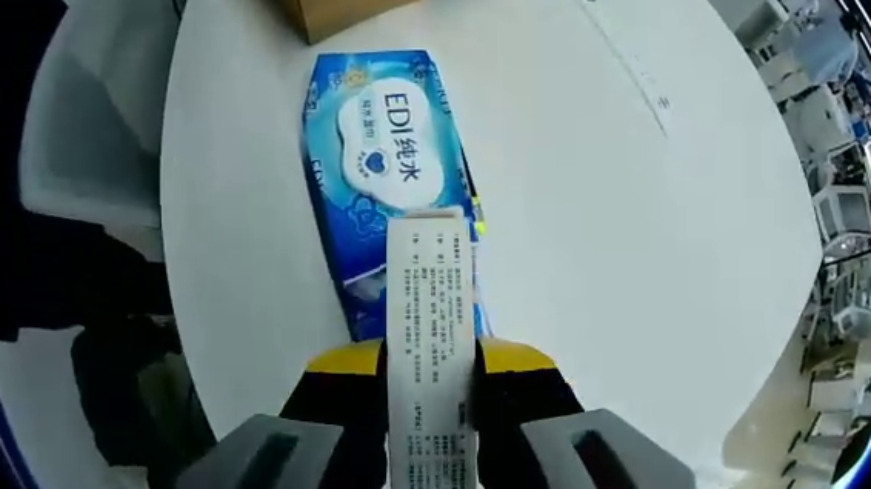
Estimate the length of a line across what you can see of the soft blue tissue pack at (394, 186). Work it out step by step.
Real span: about 11.3 cm
Edge pixels: (314, 202), (465, 172)
Span in the image = sqrt((465 - 314)^2 + (202 - 172)^2) = 154 px
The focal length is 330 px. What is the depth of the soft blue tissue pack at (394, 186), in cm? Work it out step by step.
Distance = focal length * real span / span in the image = 330 * 11.3 / 154 = 24.2 cm
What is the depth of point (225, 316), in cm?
22.1
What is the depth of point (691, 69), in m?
0.38
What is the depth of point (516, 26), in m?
0.34
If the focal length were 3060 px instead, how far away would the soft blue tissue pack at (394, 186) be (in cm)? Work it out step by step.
Distance = focal length * real span / span in the image = 3060 * 11.3 / 154 = 224.5 cm
